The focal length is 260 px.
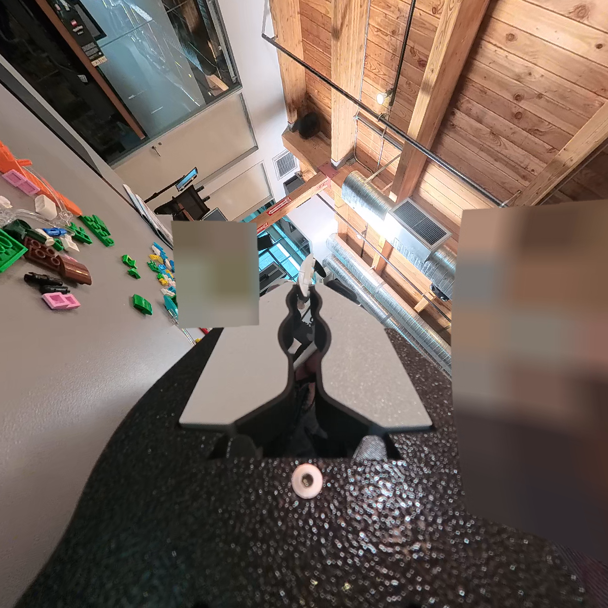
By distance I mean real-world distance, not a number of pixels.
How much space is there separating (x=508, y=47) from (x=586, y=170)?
1.141 m

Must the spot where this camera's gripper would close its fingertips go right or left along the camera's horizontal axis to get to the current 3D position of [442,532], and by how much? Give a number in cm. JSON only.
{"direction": "right", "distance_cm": 2.3}

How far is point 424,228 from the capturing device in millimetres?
2876

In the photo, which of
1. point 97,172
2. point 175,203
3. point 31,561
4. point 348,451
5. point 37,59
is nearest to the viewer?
point 31,561

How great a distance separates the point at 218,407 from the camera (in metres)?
0.067

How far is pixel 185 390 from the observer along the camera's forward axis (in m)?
0.071

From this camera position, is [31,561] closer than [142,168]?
Yes

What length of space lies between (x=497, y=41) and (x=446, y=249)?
1.702 meters

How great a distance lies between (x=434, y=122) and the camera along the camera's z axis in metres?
2.635

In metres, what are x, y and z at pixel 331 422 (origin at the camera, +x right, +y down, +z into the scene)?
(0.008, 0.034, 0.073)

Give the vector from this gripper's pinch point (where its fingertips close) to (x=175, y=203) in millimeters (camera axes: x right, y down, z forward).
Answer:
(-1703, -1320, 3230)

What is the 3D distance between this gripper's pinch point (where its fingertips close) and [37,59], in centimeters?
177.9

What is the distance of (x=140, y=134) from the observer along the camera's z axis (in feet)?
4.737

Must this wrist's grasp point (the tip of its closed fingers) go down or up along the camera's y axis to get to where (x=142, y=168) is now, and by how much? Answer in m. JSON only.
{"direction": "up", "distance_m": 1.924}

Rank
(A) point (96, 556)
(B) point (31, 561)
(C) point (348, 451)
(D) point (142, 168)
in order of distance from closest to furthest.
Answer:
(A) point (96, 556) < (B) point (31, 561) < (C) point (348, 451) < (D) point (142, 168)

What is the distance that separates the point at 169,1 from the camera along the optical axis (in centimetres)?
268.1

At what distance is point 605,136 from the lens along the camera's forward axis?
1.579 m

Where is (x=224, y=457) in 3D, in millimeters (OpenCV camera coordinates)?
(-19, 37, 61)

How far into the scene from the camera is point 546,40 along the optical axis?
1.777 metres

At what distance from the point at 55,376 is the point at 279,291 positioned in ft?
0.324

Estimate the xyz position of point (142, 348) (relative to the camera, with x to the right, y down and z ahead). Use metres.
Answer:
(-0.114, 0.031, 0.180)

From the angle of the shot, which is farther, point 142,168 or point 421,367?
point 142,168

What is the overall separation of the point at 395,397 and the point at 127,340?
0.174m

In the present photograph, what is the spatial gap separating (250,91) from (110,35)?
5.599 ft

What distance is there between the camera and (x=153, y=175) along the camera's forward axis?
3.803 m

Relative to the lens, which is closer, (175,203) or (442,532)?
(442,532)
